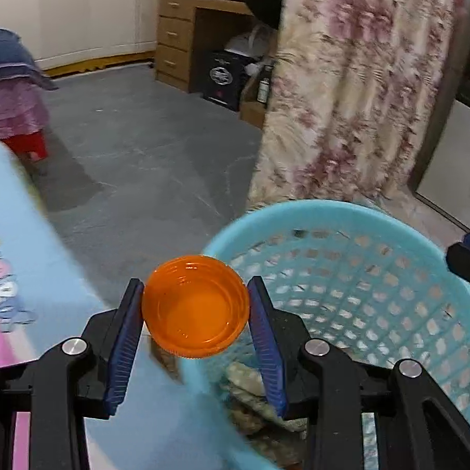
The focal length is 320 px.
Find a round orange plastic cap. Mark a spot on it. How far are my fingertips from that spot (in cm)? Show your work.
Where the fingertips would meet: at (193, 292), depth ≈ 13.1 cm
Round orange plastic cap: at (195, 300), depth ≈ 11.7 cm
Forward = object depth - fingertip depth = 11.7 - 13.1 = -1.4 cm
Right of the fingertips ≈ 0.1 cm
Down from the fingertips ≈ 0.0 cm
Straight-line distance = sqrt(forward^2 + right^2 + down^2) = sqrt((-1.4)^2 + 0.1^2 + 0.0^2) = 1.4 cm
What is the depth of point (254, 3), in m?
1.137
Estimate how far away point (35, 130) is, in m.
0.878
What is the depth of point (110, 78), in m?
2.124
